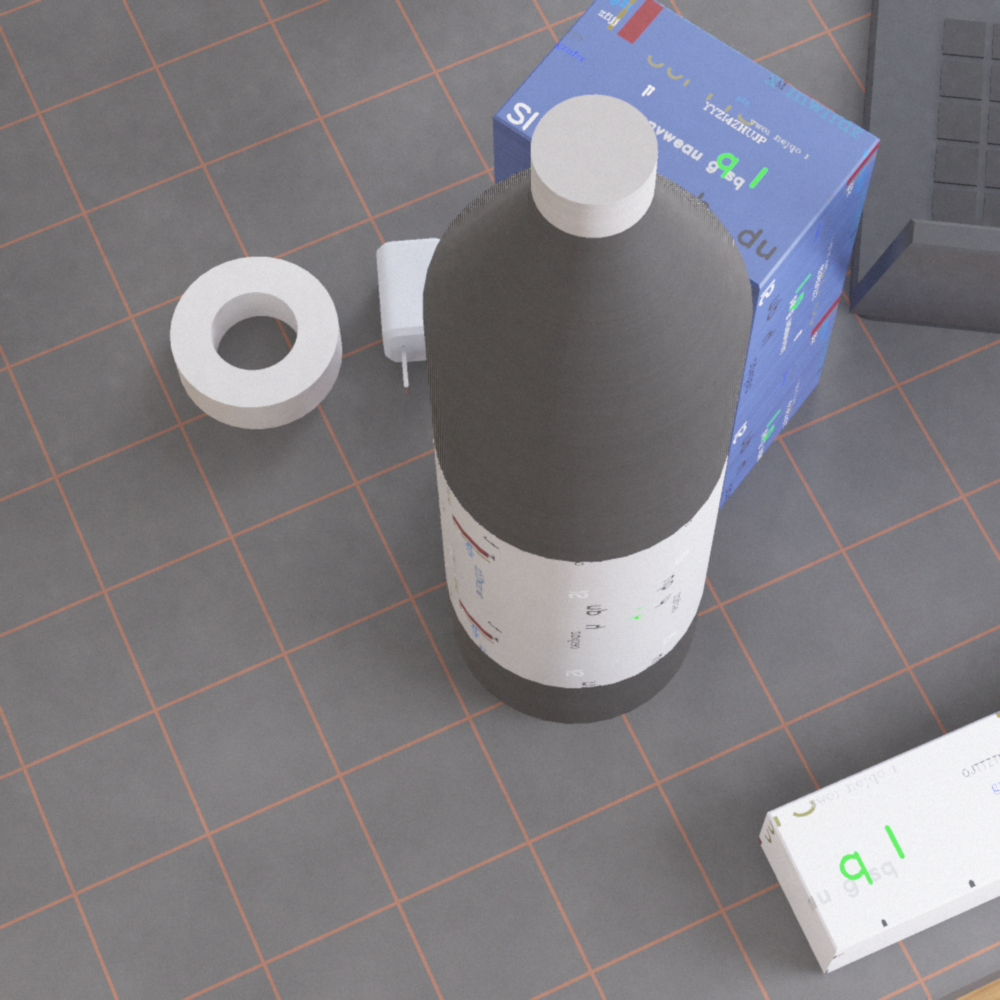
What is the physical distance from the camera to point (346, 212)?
0.917 meters

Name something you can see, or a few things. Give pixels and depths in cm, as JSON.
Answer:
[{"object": "bottle", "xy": [582, 415], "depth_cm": 61.5}]

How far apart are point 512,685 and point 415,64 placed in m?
0.268

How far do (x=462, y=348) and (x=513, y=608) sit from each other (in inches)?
5.63

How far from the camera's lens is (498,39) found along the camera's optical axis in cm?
94.6

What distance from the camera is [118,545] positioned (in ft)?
2.838

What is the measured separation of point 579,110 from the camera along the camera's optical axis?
0.571 meters

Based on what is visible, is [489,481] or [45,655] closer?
[489,481]

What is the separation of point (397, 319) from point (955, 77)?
23.8 centimetres

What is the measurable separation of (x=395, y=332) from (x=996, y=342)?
0.733 ft

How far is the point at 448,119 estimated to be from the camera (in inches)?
36.71

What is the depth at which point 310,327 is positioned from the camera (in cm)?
87.7

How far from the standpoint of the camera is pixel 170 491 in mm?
873

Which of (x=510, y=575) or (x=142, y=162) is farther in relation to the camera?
(x=142, y=162)

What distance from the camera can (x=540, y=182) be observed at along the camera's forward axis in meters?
0.566

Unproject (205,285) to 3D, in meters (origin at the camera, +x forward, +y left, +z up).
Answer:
(0.884, 0.108, 0.079)

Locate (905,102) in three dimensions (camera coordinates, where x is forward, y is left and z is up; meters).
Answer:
(0.919, -0.155, 0.152)

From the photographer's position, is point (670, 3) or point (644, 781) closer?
point (644, 781)
